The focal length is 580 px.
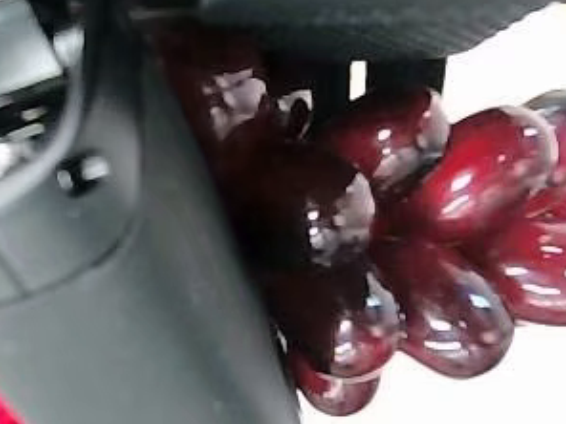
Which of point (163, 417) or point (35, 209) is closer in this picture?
point (35, 209)

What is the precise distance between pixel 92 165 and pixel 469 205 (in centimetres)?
6.9

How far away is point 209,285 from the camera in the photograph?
0.07 m

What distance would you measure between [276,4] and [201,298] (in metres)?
0.03

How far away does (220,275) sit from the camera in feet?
0.23

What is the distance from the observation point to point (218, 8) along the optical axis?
6.1 cm

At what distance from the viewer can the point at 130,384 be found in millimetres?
64

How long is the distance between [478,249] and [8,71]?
8.3 centimetres

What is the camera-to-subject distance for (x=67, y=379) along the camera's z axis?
0.197ft

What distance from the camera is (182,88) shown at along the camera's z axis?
0.263 feet

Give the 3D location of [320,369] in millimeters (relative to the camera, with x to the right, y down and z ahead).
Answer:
(6, 25, 90)

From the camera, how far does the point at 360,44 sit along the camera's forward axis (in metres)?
0.08

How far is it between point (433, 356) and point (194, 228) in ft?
0.17

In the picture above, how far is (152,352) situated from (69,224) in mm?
19

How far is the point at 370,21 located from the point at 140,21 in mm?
29

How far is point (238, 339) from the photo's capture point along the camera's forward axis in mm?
74

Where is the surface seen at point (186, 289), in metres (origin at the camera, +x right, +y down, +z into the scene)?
(-0.011, 0.009, 0.063)

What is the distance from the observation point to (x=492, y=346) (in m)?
0.10

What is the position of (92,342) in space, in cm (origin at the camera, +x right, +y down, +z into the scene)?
(-2.0, 1.4, 5.8)
